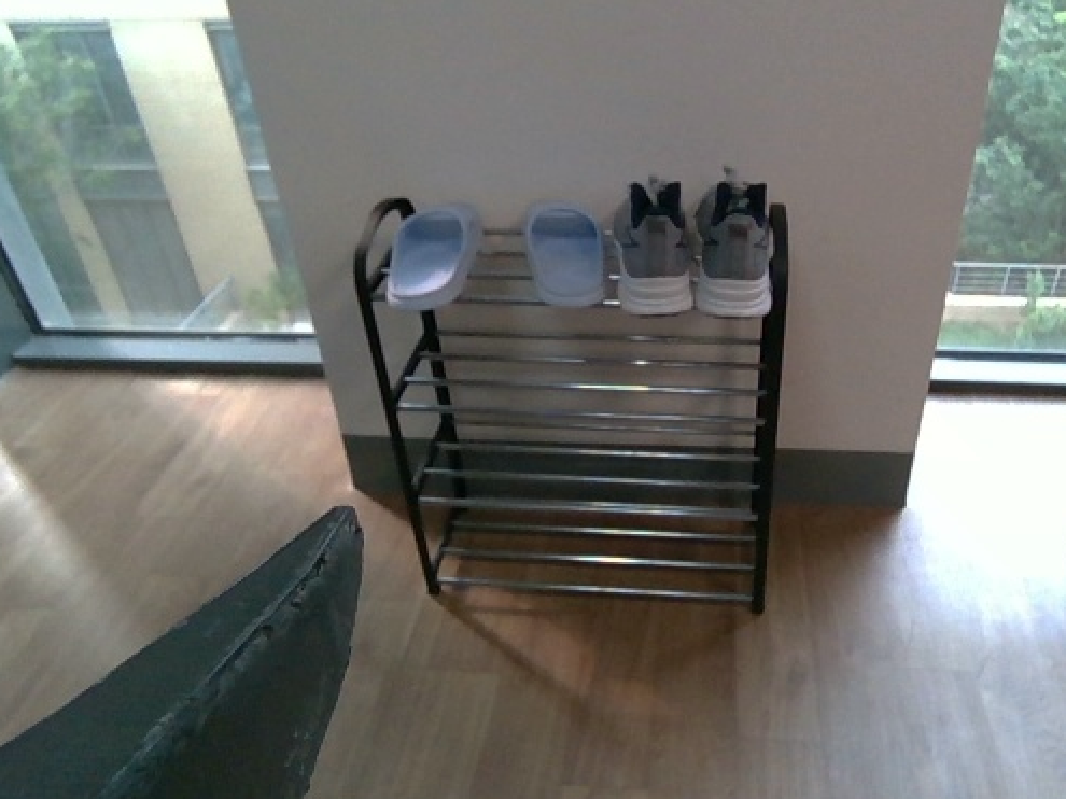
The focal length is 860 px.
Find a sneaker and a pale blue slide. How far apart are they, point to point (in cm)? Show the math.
Sneaker: at (651, 227), depth ≈ 93.9 cm
Pale blue slide: at (565, 248), depth ≈ 101.5 cm
Difference in the image plane ≈ 10.3 cm
Depth difference = 101.5 - 93.9 = 7.6 cm
Total distance = sqrt(difference in the image plane^2 + depth difference^2) = sqrt(10.3^2 + 7.6^2) = 12.8 cm
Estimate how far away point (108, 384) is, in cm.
169.7
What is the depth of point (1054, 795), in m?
0.93
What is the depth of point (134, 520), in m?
1.35
